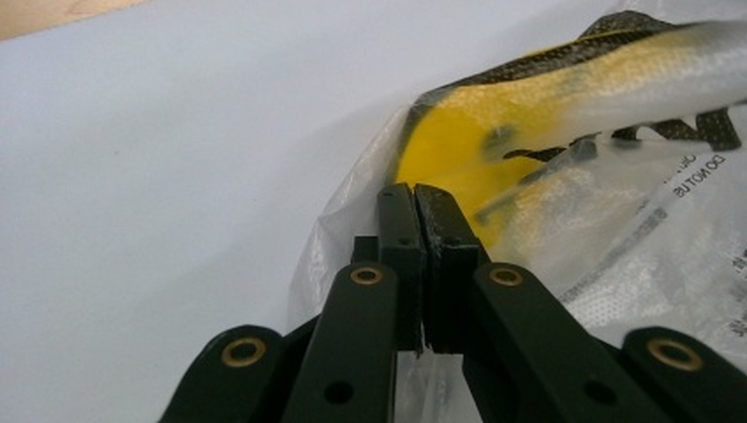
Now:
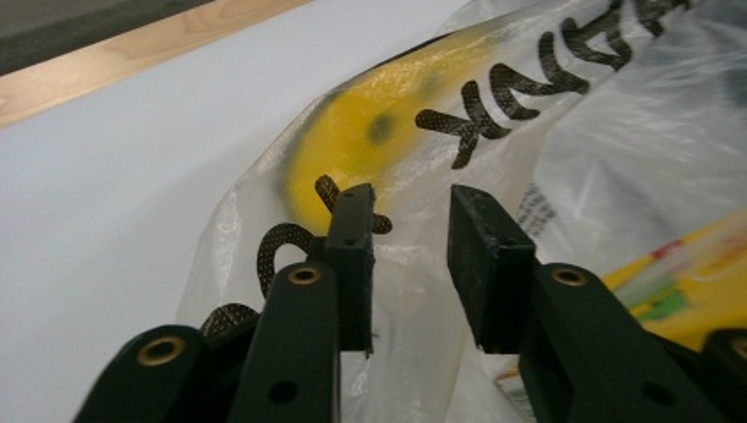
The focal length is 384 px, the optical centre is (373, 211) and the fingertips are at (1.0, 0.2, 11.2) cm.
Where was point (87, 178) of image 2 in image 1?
[167, 109]
